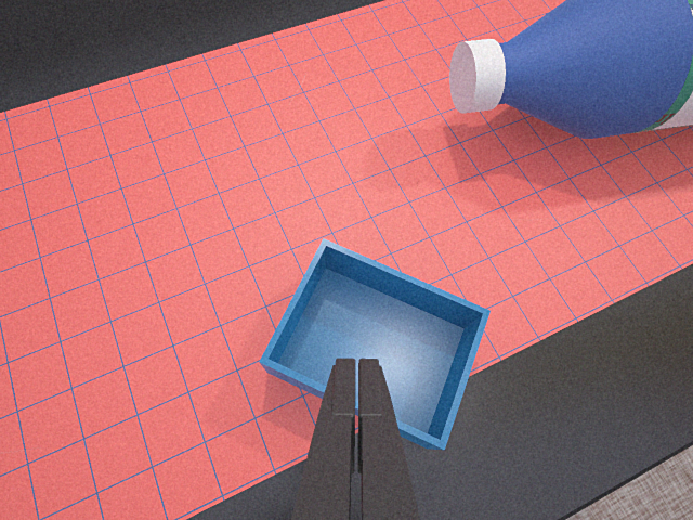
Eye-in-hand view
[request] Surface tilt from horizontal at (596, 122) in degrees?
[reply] About 83°
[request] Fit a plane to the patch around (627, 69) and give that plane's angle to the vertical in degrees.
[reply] About 36°
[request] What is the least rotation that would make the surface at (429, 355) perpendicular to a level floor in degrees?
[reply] About 90°
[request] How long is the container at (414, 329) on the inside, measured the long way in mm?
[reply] About 65 millimeters
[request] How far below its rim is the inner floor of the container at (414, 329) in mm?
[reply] About 24 millimeters
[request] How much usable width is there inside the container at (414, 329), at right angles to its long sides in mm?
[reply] About 48 millimeters
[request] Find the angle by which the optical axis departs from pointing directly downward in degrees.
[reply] About 22°
